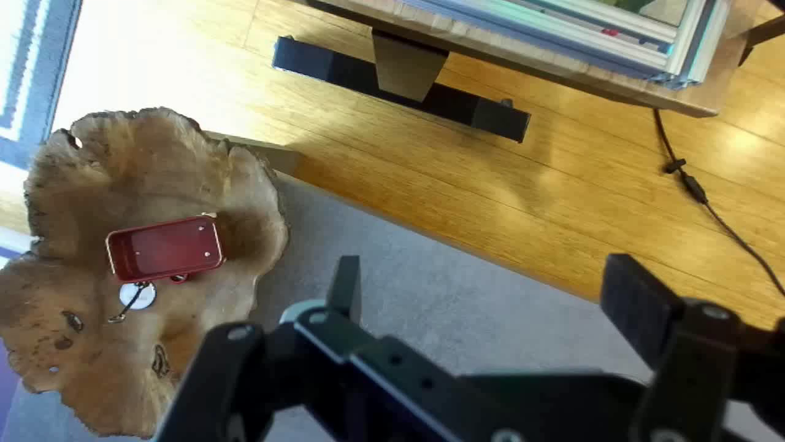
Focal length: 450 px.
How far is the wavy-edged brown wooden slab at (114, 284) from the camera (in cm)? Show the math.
True size ≈ 25.6 cm
Opposite edges: (55, 392), (201, 129)
Size in pixels = sqrt((201 - 55)^2 + (392 - 129)^2) = 301 px
Distance from the camera = focal length * true size / size in pixels = 450 * 25.6 / 301 = 38.3 cm
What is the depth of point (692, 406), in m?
0.078
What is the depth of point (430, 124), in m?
1.173
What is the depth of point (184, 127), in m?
0.356
